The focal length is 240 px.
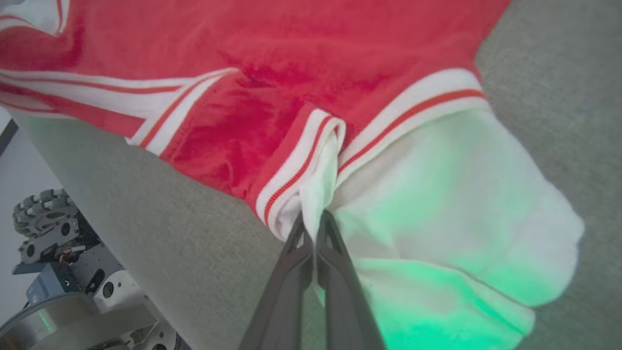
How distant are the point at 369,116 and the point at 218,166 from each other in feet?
0.290

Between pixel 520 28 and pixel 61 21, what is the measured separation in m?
0.338

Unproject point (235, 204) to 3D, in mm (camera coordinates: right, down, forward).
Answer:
(-46, 18, 148)

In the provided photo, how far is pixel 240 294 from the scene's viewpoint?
0.139 metres

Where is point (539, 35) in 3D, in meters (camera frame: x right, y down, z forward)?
(0.119, -0.073, 0.122)

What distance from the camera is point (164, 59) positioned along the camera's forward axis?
163 millimetres

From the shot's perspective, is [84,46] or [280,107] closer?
[280,107]

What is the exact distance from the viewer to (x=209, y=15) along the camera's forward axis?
158 millimetres

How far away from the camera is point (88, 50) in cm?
18.6

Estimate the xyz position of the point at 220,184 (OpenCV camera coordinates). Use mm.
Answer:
(-54, 6, 144)

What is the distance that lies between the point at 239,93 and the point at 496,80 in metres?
0.134

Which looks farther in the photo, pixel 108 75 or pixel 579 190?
pixel 108 75

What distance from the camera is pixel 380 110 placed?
11.1 centimetres

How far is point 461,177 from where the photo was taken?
0.098 meters

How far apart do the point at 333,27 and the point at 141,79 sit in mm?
131

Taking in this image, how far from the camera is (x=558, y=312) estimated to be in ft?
0.331

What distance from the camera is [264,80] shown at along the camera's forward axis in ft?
0.460

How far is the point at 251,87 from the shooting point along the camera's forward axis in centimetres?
13.8

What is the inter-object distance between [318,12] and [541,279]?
16.6cm

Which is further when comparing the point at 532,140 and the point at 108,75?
the point at 108,75
